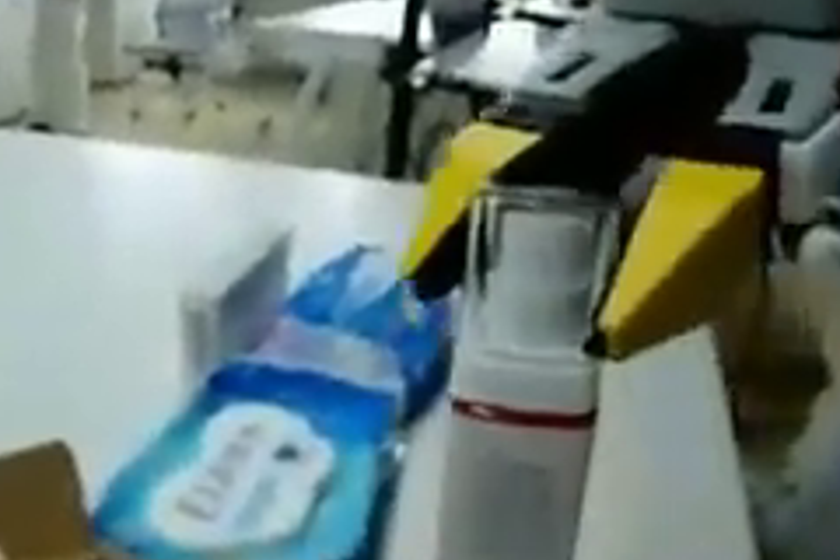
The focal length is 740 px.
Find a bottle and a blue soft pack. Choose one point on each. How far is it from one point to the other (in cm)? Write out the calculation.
Bottle: at (540, 246), depth ≈ 13.4 cm
Blue soft pack: at (267, 474), depth ≈ 33.0 cm
Offset in the image plane ≈ 15.8 cm
Depth offset = 33.0 - 13.4 = 19.6 cm
Distance = sqrt(offset in the image plane^2 + depth offset^2) = sqrt(15.8^2 + 19.6^2) = 25.2 cm
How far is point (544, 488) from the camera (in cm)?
13.4
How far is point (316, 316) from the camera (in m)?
0.447
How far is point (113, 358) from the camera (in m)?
0.453
